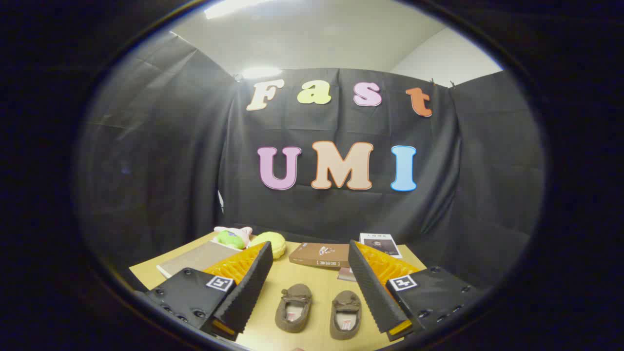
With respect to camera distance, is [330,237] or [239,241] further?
[330,237]

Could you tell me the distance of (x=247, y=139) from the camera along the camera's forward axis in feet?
3.26

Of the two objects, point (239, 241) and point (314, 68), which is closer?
point (239, 241)

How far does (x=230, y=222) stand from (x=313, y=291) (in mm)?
918

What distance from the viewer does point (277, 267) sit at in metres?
0.56

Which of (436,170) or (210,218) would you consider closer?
(436,170)

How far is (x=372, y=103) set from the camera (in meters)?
0.86

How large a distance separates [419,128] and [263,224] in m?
1.29

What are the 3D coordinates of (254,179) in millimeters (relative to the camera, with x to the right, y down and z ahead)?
(-406, -17, 1009)

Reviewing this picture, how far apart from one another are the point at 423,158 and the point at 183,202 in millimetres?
1575

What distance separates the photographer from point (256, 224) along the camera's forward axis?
104.1 centimetres

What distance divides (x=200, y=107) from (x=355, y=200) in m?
1.23

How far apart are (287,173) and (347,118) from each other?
535 mm

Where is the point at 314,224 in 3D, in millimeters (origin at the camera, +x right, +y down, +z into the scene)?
(-8, 311, 972)

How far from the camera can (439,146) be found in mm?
806

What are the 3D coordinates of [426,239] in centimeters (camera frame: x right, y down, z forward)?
(76.8, 45.5, 84.4)

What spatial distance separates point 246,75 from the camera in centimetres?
95.4

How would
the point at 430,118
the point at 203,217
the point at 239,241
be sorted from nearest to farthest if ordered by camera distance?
the point at 239,241
the point at 430,118
the point at 203,217

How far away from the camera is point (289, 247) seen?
2.528ft

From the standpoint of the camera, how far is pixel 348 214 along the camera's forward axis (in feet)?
3.06

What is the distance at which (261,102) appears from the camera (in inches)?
37.66

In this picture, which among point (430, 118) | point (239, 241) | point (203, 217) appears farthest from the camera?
point (203, 217)

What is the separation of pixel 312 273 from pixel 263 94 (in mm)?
1271
